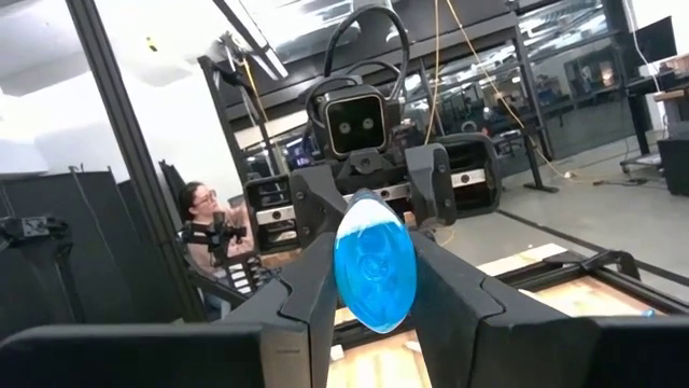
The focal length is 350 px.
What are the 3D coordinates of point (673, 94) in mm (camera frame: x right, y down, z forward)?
(2693, -783, 2821)

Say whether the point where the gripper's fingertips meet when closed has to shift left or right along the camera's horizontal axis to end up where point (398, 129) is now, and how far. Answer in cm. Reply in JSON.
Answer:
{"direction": "right", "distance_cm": 3.6}

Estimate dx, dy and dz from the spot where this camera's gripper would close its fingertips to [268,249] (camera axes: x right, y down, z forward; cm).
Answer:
(-6.6, 2.5, 15.3)

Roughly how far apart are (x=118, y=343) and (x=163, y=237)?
67.4 centimetres

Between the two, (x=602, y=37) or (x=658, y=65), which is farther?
(x=602, y=37)

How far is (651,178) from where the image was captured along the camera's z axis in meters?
3.405

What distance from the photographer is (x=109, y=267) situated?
2817 mm

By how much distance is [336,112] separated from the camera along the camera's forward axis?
265 millimetres

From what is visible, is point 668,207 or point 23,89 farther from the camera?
point 23,89

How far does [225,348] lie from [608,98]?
562.7 centimetres

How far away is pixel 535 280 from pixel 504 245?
8.610ft

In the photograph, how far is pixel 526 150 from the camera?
457.2cm

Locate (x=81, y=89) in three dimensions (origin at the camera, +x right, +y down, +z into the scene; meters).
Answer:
(-2.432, -0.938, 3.228)

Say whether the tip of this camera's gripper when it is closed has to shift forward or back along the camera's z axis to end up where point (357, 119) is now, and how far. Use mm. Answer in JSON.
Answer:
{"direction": "forward", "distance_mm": 160}

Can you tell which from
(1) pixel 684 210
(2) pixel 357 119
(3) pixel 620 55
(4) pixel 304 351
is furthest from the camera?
(3) pixel 620 55

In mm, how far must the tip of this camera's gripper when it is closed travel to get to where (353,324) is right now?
630

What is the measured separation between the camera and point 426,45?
4.483m

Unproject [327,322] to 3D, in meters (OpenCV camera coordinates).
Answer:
(-0.003, 0.029, 0.077)

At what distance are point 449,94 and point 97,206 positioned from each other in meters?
4.065

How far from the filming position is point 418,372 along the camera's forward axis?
52.8 centimetres

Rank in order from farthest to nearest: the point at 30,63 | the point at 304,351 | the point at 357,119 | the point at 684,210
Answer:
the point at 30,63
the point at 684,210
the point at 357,119
the point at 304,351

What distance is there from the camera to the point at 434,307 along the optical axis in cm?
8.4

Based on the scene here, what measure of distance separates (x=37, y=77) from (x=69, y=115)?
1.512 ft

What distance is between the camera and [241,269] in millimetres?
1823

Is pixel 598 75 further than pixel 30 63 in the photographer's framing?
Yes

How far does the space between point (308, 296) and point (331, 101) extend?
0.214m

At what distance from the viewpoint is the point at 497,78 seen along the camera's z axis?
4484mm
